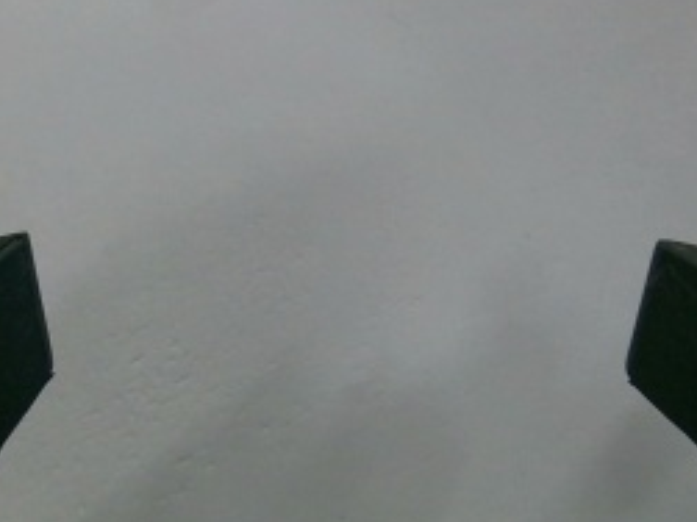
In this image, the depth of point [262, 6] is roughly 20.6cm.
The real-world distance between point [23, 181] and point [301, 70] is approximately 9.0cm.
The z-distance from the camera to point [628, 387] is 13.5cm.
Relative to the camera, point [267, 204] sits at a depth of 16.2cm.
Weighing point [301, 70] against point [276, 476] for camera distance, the nearer is point [276, 476].
The distance from the camera to point [23, 181] is 17.0cm.
The camera sees point [420, 90] at a depth of 18.3cm.
